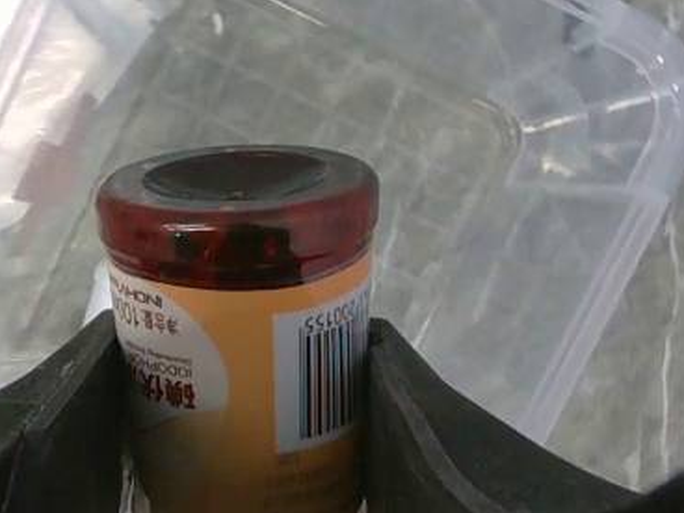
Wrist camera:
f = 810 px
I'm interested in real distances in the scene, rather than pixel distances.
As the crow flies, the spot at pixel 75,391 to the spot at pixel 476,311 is 245 mm.
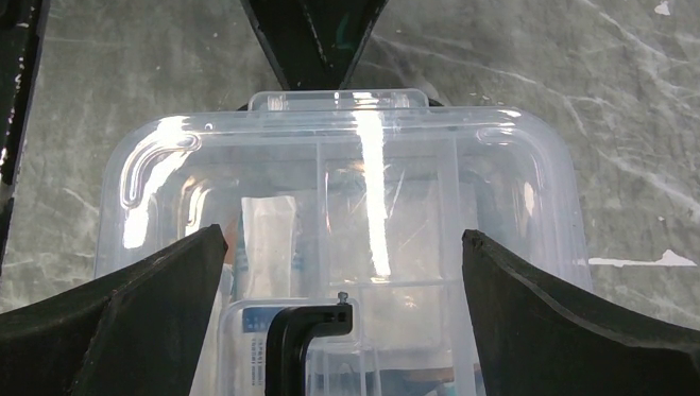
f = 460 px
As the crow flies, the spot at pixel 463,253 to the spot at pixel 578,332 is 76 mm.
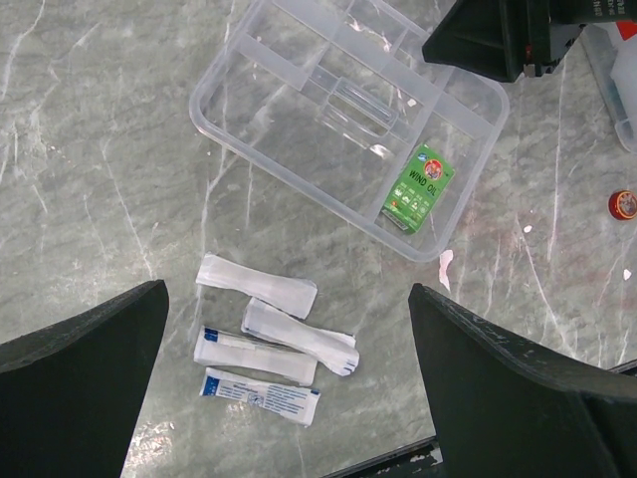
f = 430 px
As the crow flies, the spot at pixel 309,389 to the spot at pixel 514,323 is 177 mm.
